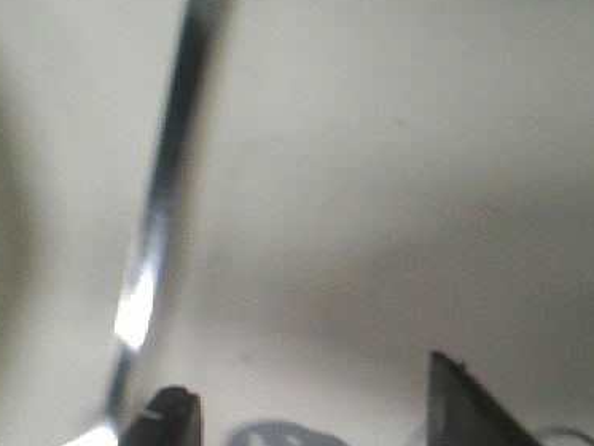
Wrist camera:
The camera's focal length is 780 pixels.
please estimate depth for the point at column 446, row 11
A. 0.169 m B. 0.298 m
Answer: A
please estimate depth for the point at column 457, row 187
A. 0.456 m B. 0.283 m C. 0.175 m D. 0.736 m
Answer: C
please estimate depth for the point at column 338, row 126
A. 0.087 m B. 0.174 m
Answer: B
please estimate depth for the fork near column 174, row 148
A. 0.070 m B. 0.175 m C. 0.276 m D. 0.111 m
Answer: B
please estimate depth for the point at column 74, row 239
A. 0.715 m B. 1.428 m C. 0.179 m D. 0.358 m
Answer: C
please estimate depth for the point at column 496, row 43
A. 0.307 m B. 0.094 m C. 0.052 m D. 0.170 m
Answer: D
